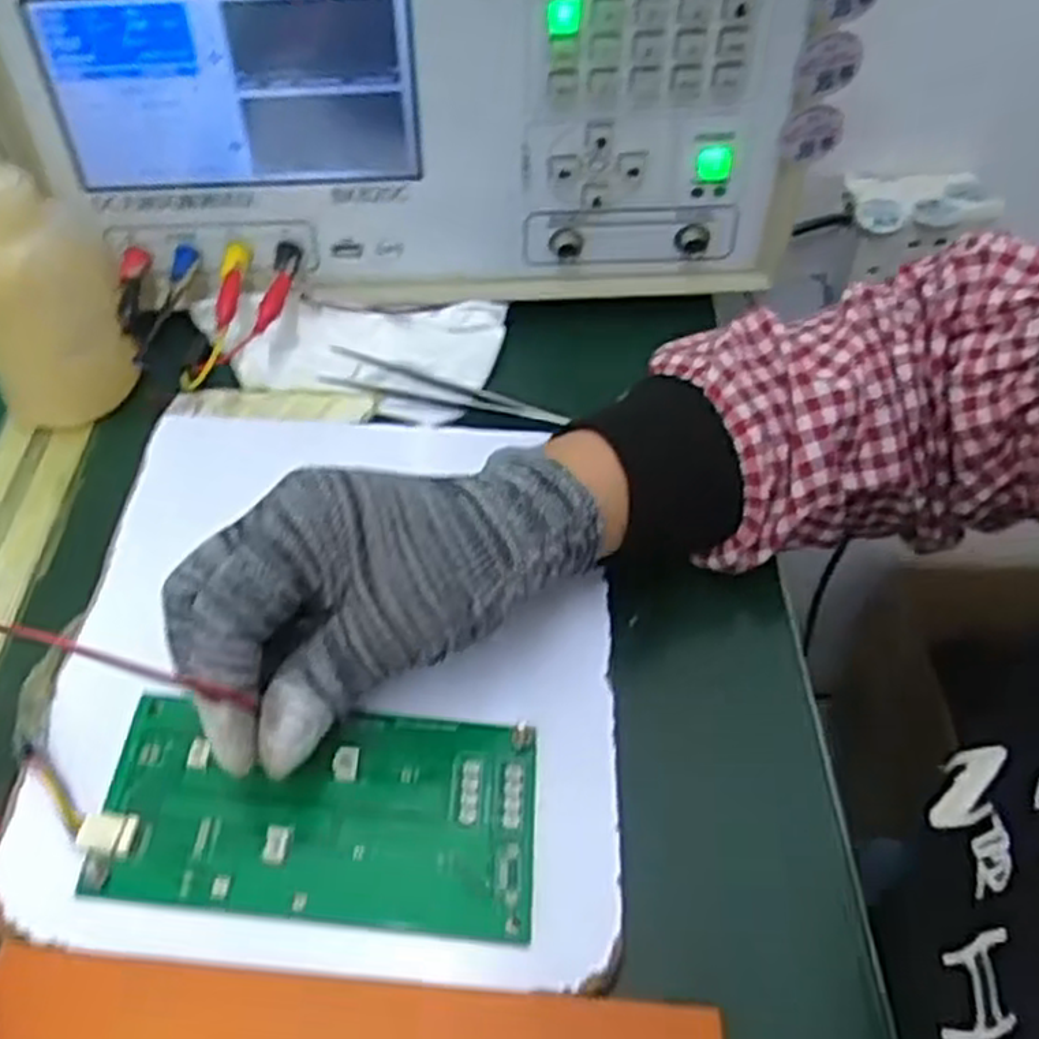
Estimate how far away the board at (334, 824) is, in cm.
30.4
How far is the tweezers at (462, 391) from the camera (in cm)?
44.2
